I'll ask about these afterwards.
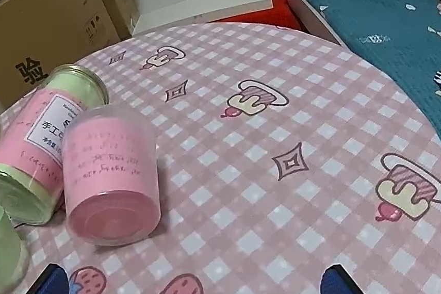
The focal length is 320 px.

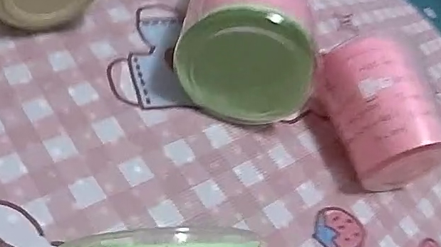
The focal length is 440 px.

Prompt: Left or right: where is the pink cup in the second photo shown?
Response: right

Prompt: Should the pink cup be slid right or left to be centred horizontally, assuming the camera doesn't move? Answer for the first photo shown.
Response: right

